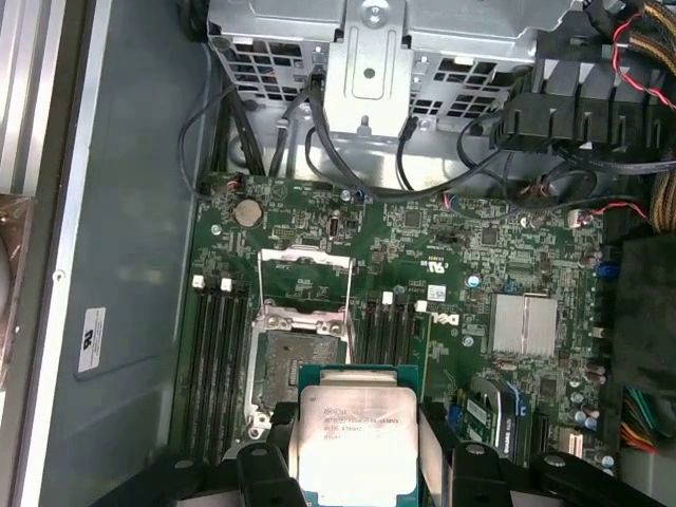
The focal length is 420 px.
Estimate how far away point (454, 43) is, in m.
0.24
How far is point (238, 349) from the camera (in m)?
0.31
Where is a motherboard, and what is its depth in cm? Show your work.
Location: (311, 274)
Edges: (183, 318), (592, 324)
Apparent span = √((592 − 183)² + (324 − 318)²) = 409 px
Physical span ≈ 30.3 cm
Depth = focal length × physical span / apparent span = 420 × 30.3 / 409 = 31.1 cm
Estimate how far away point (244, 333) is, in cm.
30.9
